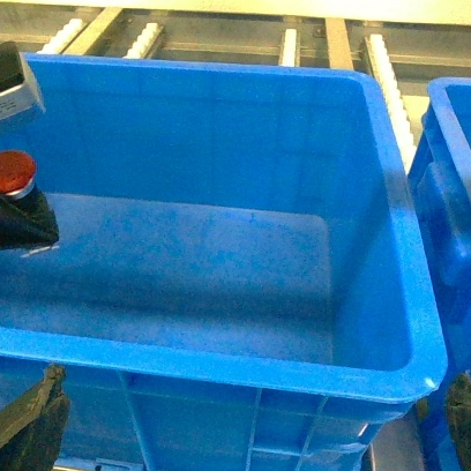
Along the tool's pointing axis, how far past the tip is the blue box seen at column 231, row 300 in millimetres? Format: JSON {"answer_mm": 302}
